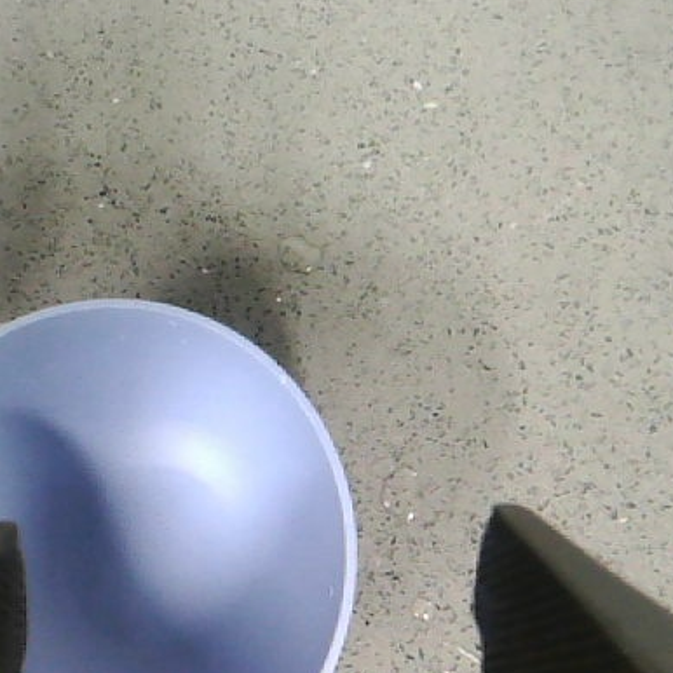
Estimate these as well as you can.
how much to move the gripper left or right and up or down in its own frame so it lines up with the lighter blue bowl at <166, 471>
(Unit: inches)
1.2 in left; 3.3 in down
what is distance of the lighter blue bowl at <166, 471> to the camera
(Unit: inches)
roughly 12.4 in
